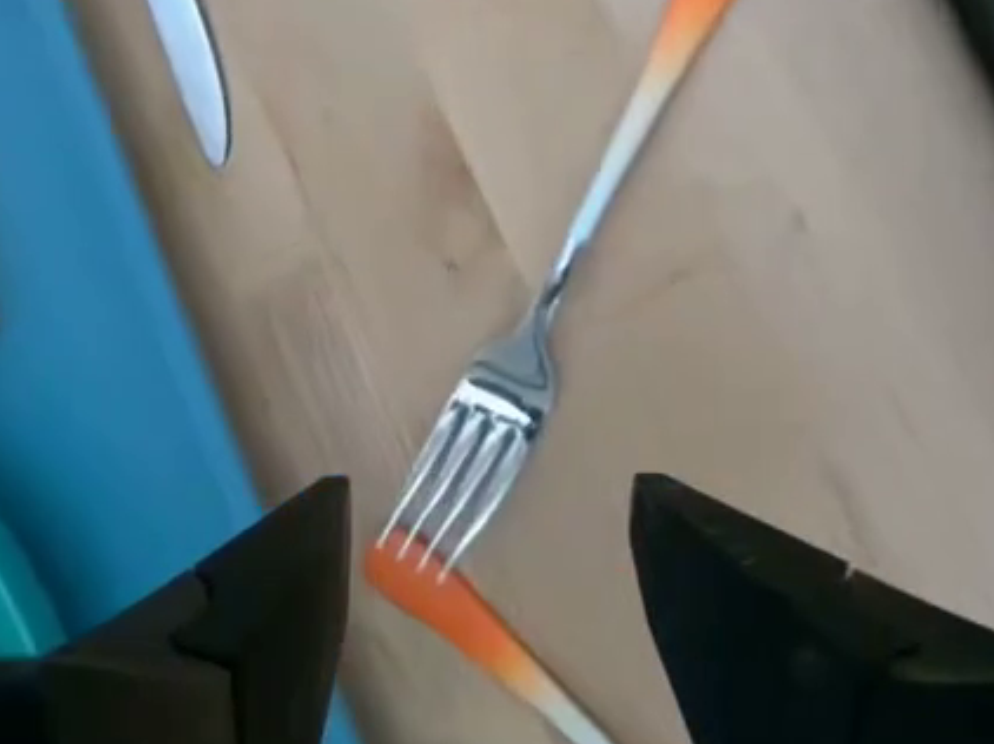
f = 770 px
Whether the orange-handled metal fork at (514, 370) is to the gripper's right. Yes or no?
yes
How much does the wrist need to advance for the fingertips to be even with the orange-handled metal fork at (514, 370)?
About 3.8 inches, forward only.
